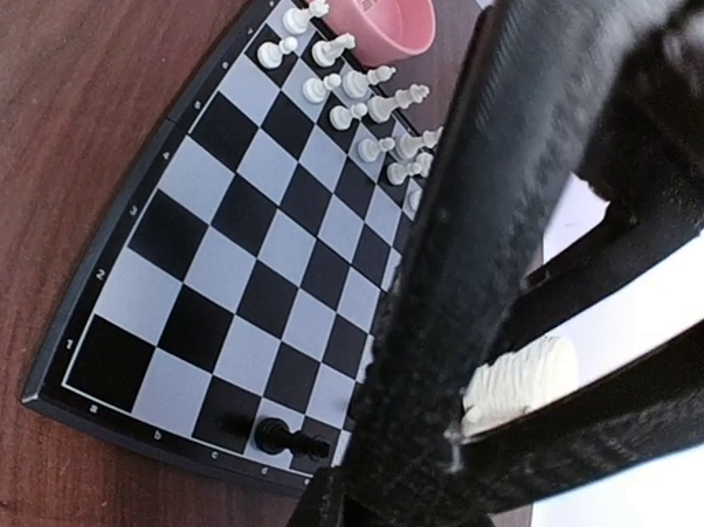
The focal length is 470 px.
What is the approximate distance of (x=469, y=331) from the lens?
0.145ft

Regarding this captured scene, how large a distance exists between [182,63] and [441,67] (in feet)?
0.987

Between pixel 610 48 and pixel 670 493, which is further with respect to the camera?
pixel 670 493

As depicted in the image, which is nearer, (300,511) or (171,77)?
(300,511)

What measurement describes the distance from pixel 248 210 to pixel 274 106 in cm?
6.5

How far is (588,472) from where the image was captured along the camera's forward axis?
0.152ft

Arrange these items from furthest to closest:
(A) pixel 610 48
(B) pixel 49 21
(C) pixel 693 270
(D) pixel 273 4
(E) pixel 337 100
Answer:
1. (C) pixel 693 270
2. (E) pixel 337 100
3. (D) pixel 273 4
4. (B) pixel 49 21
5. (A) pixel 610 48

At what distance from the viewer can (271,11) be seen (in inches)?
9.99

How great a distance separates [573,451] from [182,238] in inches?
7.52

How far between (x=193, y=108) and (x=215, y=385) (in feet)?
0.438

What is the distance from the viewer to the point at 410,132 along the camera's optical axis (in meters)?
0.352

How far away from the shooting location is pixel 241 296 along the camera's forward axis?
0.225m

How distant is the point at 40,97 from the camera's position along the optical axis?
0.167 meters

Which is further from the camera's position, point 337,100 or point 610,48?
point 337,100

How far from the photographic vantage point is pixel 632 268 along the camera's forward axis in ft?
0.289

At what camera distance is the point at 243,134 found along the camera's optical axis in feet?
0.769

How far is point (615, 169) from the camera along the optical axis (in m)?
0.083

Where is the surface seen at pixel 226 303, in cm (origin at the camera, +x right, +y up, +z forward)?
(-6.0, -1.9, 21.8)

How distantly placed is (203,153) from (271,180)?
0.044m

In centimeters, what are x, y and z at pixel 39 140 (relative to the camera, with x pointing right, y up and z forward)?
(-13.8, 5.2, 16.7)

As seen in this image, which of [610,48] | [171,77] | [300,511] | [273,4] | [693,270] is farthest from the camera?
[693,270]

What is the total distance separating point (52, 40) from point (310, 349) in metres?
0.209

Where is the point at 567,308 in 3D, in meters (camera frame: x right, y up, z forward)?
(0.046, -0.010, 0.092)
